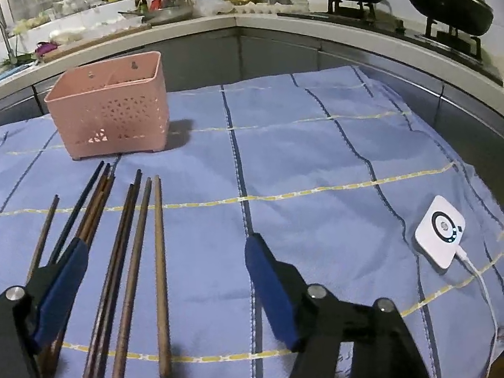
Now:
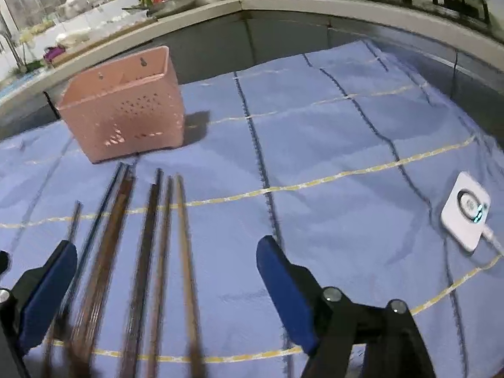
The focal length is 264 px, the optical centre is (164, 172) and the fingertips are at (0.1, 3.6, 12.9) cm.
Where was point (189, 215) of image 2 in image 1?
[165, 217]
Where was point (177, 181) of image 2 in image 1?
[156, 183]
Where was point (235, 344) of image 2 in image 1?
[203, 345]
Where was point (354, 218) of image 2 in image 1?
[328, 231]
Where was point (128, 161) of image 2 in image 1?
[109, 160]
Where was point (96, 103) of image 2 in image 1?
[83, 100]
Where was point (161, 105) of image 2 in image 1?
[147, 108]
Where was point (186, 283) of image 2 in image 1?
[159, 282]
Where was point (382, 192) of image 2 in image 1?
[357, 209]
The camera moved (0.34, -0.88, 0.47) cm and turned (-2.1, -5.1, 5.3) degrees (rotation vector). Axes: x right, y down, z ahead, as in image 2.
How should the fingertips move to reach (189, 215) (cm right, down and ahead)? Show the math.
Same point in image 1: (165, 217)
Lens distortion: small
Without the rotation = (165, 217) rotated by (2.1, 5.1, -5.3) degrees = (192, 206)
Disparity in y = 206 - 215 = -9 px, too small to triangulate
Depth by eye ≈ 26.5 cm
Right of the camera = (x - centre x) · depth / focal length = (189 - 164) · 26.5 / 264 = 2.5 cm
Down from the camera = (y - centre y) · depth / focal length = (215 - 172) · 26.5 / 264 = 4.3 cm
From the fingertips = (right, down, depth) - fingertips = (2.5, 4.3, 26.5) - (0.1, 3.6, 12.9) = (2.4, 0.7, 13.6) cm
If I closed now, would that point be between the fingertips? no
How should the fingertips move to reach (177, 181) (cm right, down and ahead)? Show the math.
Same point in image 1: (156, 183)
Lens distortion: small
Without the rotation = (156, 183) rotated by (2.1, 5.1, -5.3) degrees = (180, 173)
Disparity in y = 173 - 181 = -8 px, too small to triangulate
Depth by eye ≈ 30.8 cm
Right of the camera = (x - centre x) · depth / focal length = (177 - 164) · 30.8 / 264 = 1.5 cm
Down from the camera = (y - centre y) · depth / focal length = (181 - 172) · 30.8 / 264 = 1.1 cm
From the fingertips = (right, down, depth) - fingertips = (1.5, 1.1, 30.8) - (0.1, 3.6, 12.9) = (1.4, -2.5, 17.9) cm
If I closed now, would that point be between the fingertips? no
